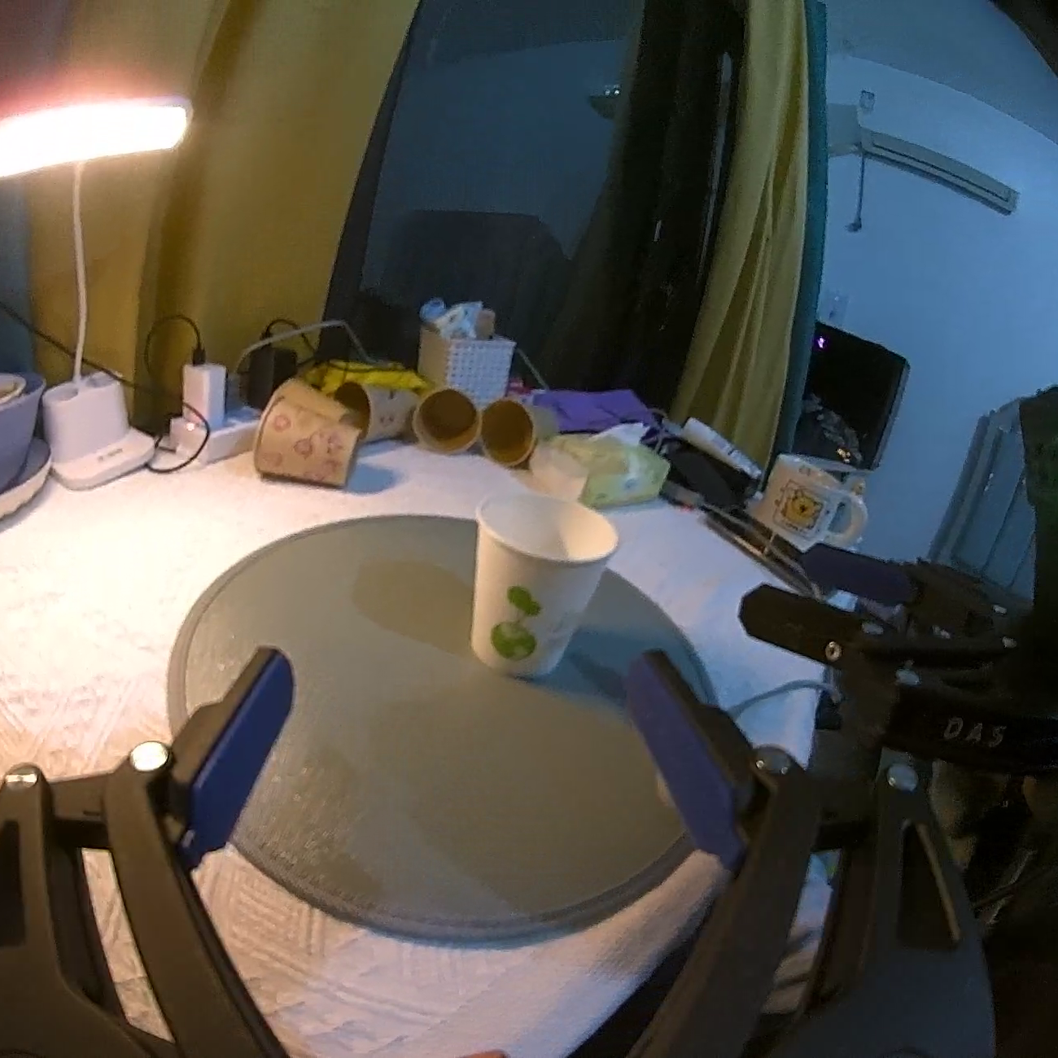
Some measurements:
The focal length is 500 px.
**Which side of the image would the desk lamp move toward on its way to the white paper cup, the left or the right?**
right

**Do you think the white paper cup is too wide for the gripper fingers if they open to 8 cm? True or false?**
false

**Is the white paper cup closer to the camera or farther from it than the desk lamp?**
closer

